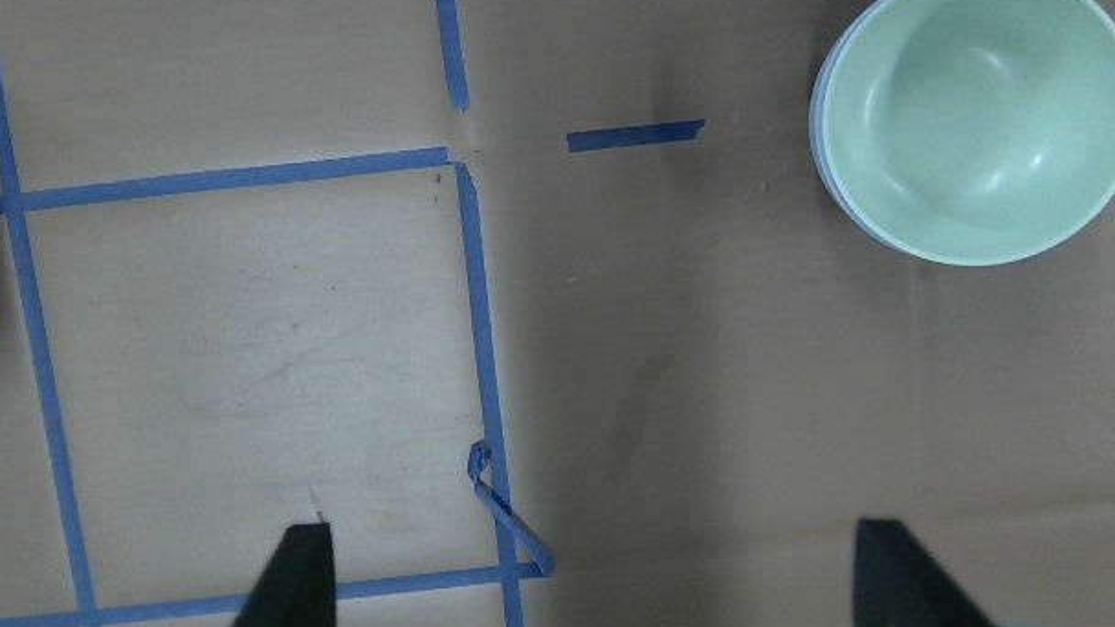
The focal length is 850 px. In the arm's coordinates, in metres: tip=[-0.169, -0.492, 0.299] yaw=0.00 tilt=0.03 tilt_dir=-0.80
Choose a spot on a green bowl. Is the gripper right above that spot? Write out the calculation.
Green bowl: pixel (980, 112)
Spot straight below the gripper: (544, 259)
Error right in the image ≈ 0.226 m
Error up in the image ≈ 0.078 m
Image right, in the arm's axes = (cos(yaw), sin(yaw)) = (cos(0.00), sin(0.00)) = (1.000, 0.000)
Image up, in the arm's axes = (-sin(yaw), cos(yaw)) = (0.000, 1.000)
Move = error right · image right + error up · image up = 0.226 · (1.000, 0.000) + 0.078 · (0.000, 1.000) = (0.226, 0.078) m
Goal = tip + move = (-0.169, -0.492) + (0.226, 0.078) = (0.057, -0.414) m
Distance to move = √(0.226² + 0.078²) = 0.239 m
Lined up (within 0.02 m)? 0.239 ≥ 0.02, so no
